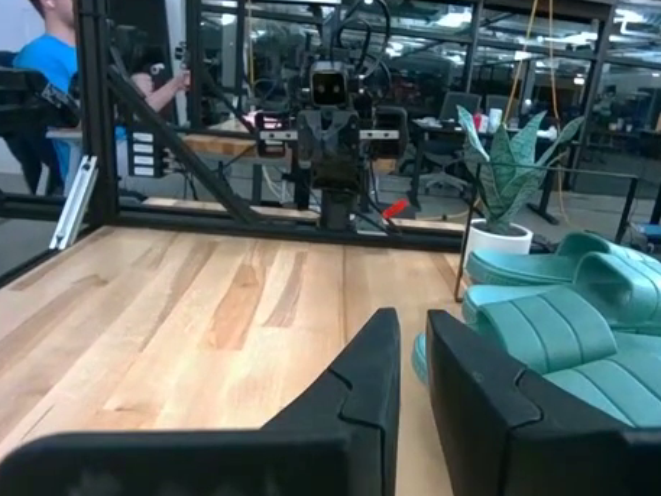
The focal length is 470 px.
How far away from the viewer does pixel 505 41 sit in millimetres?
4619

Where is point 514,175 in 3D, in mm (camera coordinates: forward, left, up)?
(606, -244, 96)

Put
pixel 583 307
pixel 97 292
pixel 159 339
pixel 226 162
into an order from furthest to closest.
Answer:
pixel 226 162, pixel 97 292, pixel 159 339, pixel 583 307

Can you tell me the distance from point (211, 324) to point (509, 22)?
16.687 feet

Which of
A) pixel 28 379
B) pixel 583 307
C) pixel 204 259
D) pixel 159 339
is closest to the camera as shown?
pixel 583 307

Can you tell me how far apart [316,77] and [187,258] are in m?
0.296

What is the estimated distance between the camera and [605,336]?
0.297 metres

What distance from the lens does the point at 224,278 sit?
1.999 feet

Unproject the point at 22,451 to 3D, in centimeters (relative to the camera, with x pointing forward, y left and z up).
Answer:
(3.8, 2.3, -1.5)

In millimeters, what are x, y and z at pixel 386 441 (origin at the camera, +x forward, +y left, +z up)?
(62, -8, -26)

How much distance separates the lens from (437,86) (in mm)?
4771

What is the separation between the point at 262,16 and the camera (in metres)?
3.411

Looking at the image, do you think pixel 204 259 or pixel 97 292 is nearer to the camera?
pixel 97 292

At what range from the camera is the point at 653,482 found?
3.6 centimetres

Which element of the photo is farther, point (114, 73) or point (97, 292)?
point (114, 73)

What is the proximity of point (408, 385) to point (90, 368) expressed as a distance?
0.271 metres

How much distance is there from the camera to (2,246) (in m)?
0.655

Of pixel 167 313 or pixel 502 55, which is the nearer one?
pixel 167 313

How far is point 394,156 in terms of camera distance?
0.588 metres

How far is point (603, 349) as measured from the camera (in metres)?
0.294

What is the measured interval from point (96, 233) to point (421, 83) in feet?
14.967

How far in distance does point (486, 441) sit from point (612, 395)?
0.736 ft

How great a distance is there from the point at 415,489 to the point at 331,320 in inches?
9.31
